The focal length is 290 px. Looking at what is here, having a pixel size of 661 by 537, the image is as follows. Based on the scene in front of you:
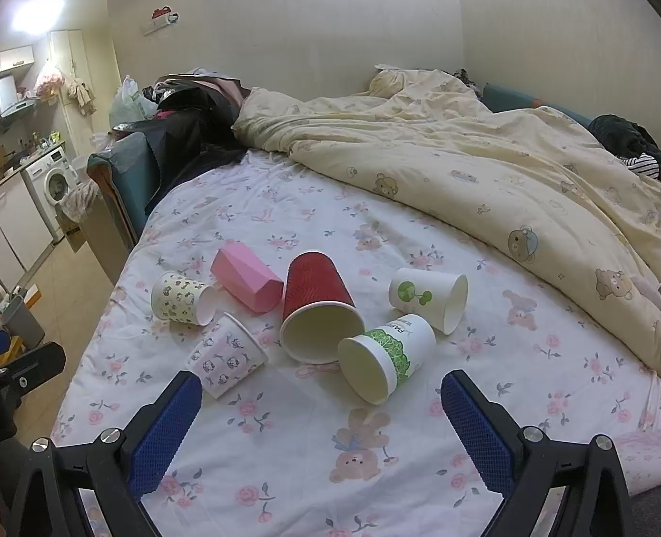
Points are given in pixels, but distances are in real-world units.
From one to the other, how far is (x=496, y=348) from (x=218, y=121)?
3.990ft

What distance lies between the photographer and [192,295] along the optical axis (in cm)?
32.9

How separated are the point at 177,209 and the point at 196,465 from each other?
1.802 ft

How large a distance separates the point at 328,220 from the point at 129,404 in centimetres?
44.4

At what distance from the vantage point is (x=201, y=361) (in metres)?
0.252

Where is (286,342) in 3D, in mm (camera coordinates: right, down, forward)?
(-44, 74, 286)

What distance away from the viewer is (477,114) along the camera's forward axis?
873mm

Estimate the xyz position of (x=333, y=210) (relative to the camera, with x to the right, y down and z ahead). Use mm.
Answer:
(7, -114, 573)

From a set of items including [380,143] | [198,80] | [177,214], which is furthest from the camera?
[198,80]

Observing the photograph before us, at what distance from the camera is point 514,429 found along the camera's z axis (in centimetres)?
6.5

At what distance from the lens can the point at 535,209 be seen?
1.253 ft

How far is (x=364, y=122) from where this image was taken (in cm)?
80.2

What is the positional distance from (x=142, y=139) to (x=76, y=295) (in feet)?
4.091

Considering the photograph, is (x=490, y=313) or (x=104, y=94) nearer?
(x=490, y=313)

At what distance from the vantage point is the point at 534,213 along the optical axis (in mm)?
372

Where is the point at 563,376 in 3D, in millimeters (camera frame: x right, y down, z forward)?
(266, 115, 237)

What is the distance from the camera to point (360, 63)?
131.5 centimetres

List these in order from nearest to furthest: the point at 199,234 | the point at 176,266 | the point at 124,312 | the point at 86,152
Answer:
the point at 124,312
the point at 176,266
the point at 199,234
the point at 86,152

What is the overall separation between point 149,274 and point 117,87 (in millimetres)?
3605

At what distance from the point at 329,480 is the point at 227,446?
10.4 centimetres

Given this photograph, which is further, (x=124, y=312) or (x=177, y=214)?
(x=177, y=214)

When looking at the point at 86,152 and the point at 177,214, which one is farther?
the point at 86,152

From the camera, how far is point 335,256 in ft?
1.522
